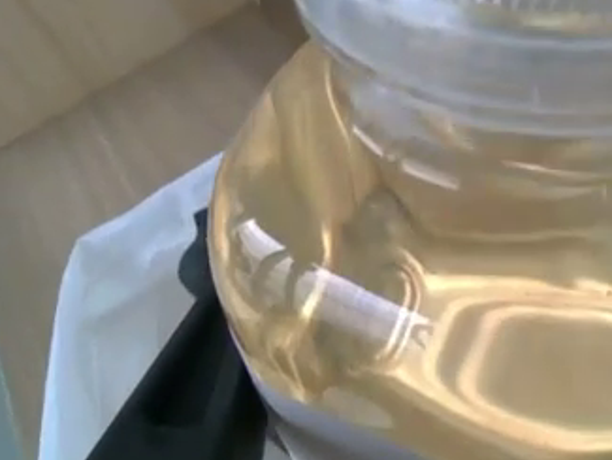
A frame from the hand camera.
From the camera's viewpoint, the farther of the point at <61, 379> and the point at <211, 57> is the point at <211, 57>.
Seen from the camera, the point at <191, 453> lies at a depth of 3.1 in.
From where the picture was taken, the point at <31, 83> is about 24.3 in away.
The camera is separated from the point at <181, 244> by 13.2 in.
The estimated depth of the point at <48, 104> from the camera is 24.9 in.
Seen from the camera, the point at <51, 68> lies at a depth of 24.3 in.
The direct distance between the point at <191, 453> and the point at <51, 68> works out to 23.8 in.
